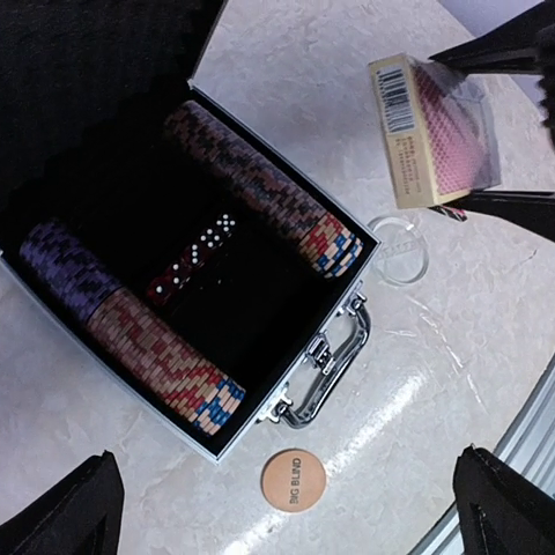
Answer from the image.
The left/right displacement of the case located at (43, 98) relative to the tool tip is 12.6 cm left.
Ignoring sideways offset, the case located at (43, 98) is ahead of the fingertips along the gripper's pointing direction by 13.7 cm.
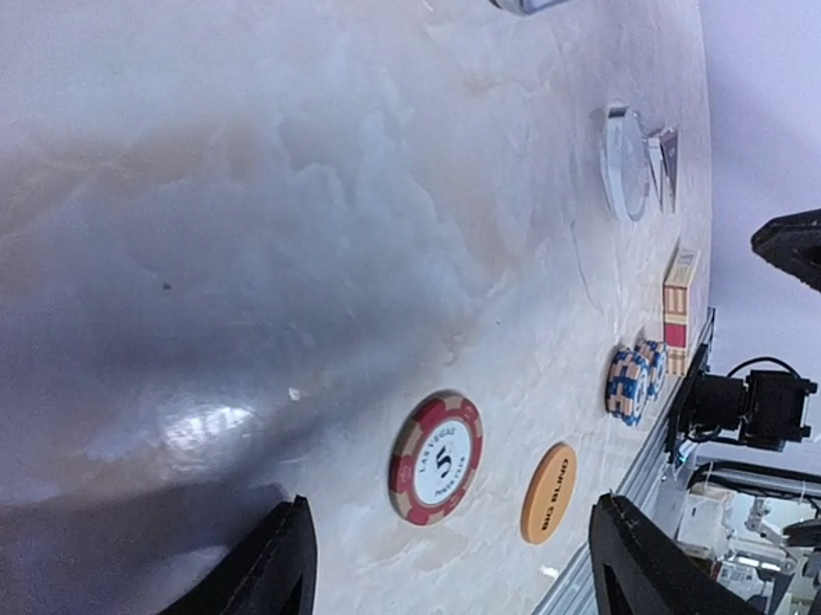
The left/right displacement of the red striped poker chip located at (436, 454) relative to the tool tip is 0.4 cm left.
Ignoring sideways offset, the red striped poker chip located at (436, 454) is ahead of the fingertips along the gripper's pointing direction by 3.6 cm.
